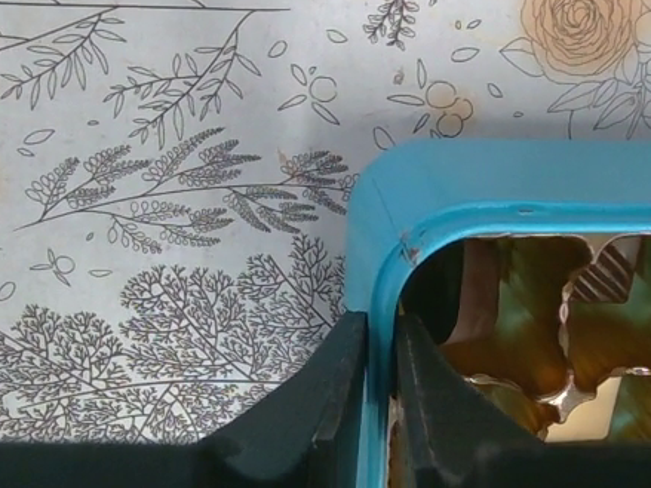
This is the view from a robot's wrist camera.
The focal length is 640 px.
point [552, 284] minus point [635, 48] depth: -30 mm
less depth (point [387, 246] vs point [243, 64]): point [387, 246]
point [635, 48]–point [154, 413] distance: 198 mm
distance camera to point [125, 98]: 194 mm
